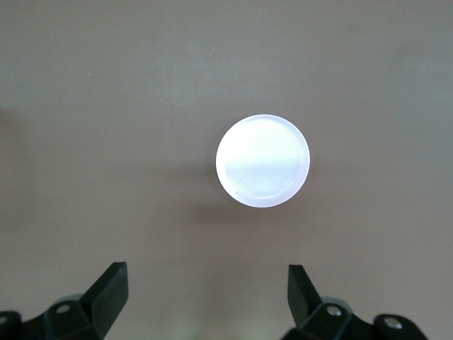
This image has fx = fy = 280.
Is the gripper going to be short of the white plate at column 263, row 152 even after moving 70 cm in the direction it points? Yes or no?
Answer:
No.
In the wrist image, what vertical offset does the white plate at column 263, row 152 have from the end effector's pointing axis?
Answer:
5.1 cm up.
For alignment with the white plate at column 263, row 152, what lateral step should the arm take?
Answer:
8.6 cm right.
